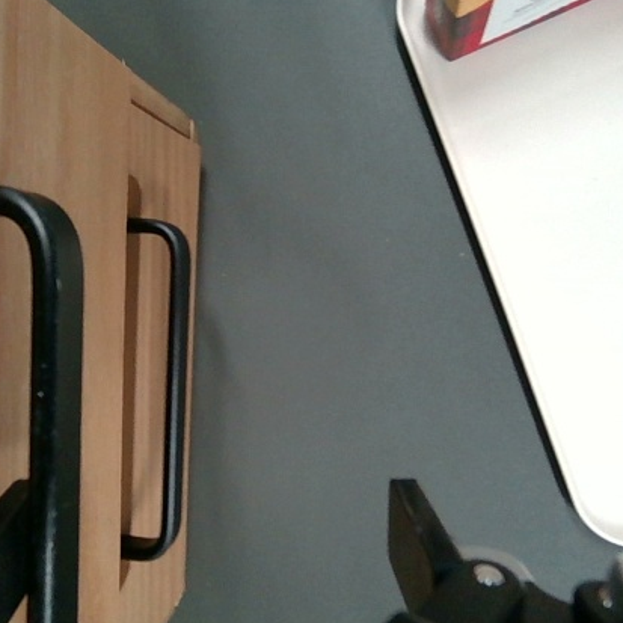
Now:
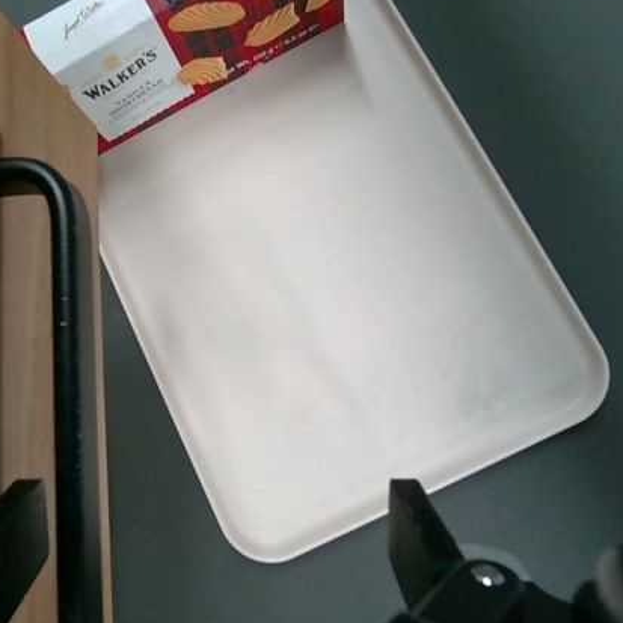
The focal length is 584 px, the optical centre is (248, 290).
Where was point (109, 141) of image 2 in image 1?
[482, 42]
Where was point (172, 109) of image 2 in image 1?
[567, 7]
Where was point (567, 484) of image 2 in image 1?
out of view
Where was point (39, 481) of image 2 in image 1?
on the gripper
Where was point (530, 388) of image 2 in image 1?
out of view
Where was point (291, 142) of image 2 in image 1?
out of view
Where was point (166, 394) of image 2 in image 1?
[516, 350]
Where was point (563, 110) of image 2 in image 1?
out of view
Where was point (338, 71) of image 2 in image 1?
out of view
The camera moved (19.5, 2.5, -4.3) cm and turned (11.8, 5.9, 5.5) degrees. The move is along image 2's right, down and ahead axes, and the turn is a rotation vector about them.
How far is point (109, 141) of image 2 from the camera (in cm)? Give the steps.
In image 1: (482, 42)
Lens distortion: small
Without the rotation = (482, 42) rotated by (-11.8, -5.9, -5.5) degrees = (386, 164)
Shift in x = 386 - 109 = 277 px
Pixels from centre = 386 - 248 = 138 px
Depth = (focal length · move right - pixels from centre · move ahead) / shift = (584 · 19.5 - 138 · (-4.3)) / 277 = (11388 - (-593.4)) / 277 = 11981.4 / 277 = 43.3 cm
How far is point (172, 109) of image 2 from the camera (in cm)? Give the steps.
In image 1: (567, 7)
Lens distortion: small
Without the rotation = (567, 7) rotated by (-11.8, -5.9, -5.5) degrees = (453, 130)
Shift in x = 453 - 172 = 281 px
Pixels from centre = 453 - 248 = 205 px
Depth = (focal length · move right - pixels from centre · move ahead) / shift = (584 · 19.5 - 205 · (-4.3)) / 281 = (11388 - (-881.5)) / 281 = 12269.5 / 281 = 43.7 cm
